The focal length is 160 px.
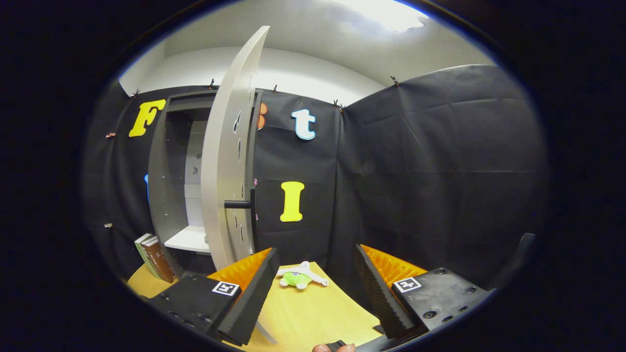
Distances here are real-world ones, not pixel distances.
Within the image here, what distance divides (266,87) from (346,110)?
618mm

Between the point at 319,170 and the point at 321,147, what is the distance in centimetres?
18.5

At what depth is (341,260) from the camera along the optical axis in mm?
1013

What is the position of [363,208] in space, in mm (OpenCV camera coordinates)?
(278, 177, 906)

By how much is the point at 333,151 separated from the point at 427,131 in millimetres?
667

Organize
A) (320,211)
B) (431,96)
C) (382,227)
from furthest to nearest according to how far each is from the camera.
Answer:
(320,211)
(382,227)
(431,96)

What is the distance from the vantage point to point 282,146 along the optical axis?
0.958 metres

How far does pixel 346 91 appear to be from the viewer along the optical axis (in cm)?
121.2

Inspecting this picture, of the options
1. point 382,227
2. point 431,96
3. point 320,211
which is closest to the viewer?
point 431,96

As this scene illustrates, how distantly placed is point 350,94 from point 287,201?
1190 millimetres

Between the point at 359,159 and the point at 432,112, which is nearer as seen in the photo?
the point at 432,112

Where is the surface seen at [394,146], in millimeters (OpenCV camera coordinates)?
(388, -202, 715)

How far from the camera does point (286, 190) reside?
3.206 ft

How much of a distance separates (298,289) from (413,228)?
616 millimetres

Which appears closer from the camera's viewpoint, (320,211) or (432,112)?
(432,112)

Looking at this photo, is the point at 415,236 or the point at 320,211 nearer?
the point at 415,236

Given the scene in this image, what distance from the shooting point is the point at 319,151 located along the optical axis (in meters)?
1.062

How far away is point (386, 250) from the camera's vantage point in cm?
73.7

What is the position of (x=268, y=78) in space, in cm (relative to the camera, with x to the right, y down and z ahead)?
(-35.8, -89.1, 92.5)

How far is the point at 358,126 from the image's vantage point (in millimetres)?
945

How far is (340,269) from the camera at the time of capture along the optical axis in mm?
1005

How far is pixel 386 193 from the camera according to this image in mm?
764

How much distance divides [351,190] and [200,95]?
1.000m
